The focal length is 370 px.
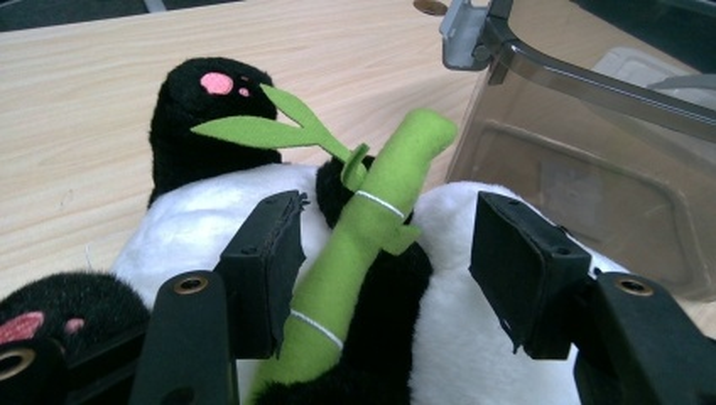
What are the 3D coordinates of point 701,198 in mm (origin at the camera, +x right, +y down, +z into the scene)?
(177, -2, 188)

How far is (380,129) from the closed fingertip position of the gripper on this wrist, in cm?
21.4

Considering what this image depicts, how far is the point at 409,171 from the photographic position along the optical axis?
3.92 inches

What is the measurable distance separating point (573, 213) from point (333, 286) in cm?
19.2

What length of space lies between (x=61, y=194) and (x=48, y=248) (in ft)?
0.134

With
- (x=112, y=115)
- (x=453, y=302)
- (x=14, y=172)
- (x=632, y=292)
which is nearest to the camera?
(x=632, y=292)

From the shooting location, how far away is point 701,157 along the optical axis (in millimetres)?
172

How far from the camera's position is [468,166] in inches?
9.15

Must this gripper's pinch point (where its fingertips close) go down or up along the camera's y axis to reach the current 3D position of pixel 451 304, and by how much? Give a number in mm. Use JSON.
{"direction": "down", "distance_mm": 21}

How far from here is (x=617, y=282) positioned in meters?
0.067

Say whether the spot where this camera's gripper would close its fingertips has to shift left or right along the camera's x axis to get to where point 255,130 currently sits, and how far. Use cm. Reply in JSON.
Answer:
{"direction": "left", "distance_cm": 4.0}

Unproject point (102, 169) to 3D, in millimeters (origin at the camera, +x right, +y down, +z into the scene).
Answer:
(-175, -23, 248)

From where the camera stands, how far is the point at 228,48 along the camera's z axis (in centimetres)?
35.9

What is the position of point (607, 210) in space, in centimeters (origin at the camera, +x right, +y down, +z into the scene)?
(14.5, 0.4, 21.2)

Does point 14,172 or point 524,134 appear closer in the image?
point 524,134

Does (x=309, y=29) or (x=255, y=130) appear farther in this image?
(x=309, y=29)

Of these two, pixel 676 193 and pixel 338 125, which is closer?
pixel 676 193

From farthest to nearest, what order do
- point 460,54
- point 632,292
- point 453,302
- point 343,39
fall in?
point 343,39
point 460,54
point 453,302
point 632,292

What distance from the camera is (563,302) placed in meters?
0.071

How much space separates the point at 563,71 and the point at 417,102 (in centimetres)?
19.0

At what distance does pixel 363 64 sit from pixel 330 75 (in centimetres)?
4.2

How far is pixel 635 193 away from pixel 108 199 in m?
0.314

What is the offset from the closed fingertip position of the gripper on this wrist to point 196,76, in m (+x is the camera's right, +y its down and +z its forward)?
(-0.068, -0.053, 0.018)

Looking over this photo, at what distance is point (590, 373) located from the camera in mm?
66

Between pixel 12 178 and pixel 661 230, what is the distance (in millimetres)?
400

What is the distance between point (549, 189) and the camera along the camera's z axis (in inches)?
8.50

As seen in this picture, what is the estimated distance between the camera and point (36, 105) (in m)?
0.276
